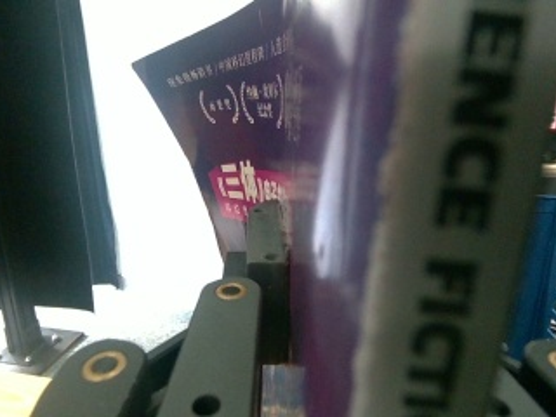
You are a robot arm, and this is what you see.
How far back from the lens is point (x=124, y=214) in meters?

1.87

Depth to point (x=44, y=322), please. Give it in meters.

1.66

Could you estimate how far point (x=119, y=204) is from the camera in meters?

1.86

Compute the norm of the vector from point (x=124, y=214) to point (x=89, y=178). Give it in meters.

0.25

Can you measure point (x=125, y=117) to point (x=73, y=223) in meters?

0.60

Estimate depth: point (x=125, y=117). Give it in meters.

1.72

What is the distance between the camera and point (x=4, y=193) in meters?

1.29

